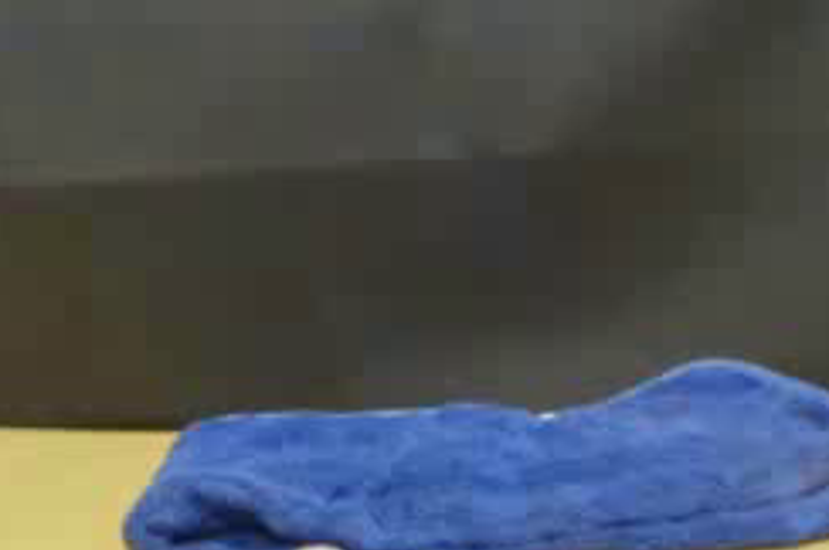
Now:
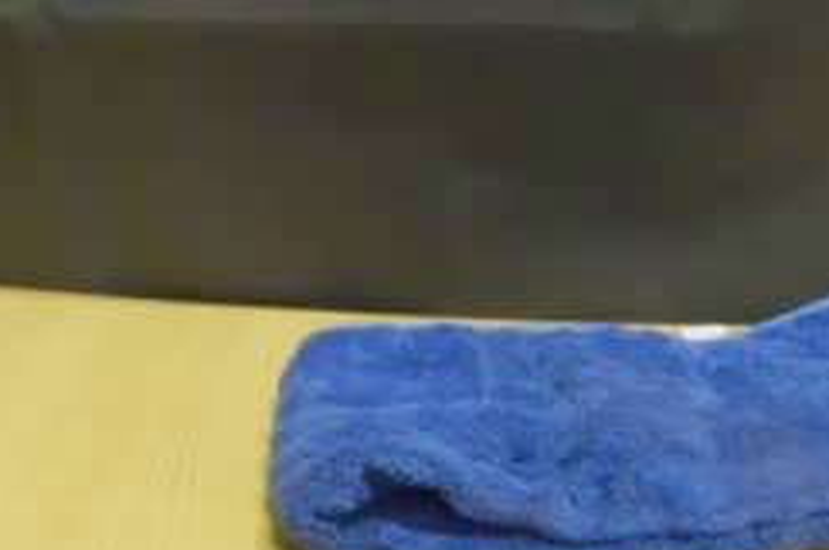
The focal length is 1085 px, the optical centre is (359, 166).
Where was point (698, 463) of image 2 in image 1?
[497, 489]
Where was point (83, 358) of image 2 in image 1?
[12, 464]
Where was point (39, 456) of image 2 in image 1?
out of view
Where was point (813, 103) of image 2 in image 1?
[651, 200]
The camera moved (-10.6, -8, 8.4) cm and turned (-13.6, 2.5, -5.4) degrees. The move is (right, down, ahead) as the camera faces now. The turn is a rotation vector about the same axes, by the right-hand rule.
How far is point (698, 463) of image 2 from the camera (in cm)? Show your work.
Same point in image 1: (497, 489)
Lens distortion: too large to triangulate
Depth: about 41.2 cm
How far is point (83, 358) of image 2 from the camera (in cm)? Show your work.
Same point in image 1: (12, 464)
Lens distortion: too large to triangulate
Depth: about 55.8 cm
